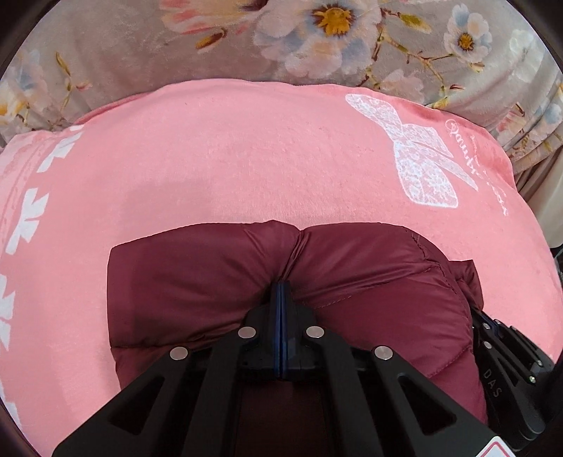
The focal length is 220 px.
1. Which one is closer to the lens, the pink blanket near [246, 158] or the surface at [331, 271], in this image?
the surface at [331, 271]
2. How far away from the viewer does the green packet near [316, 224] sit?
not in the image
3. How far is the dark red quilted puffer garment near [197, 281] from the surface at [409, 265]?
11.4 centimeters
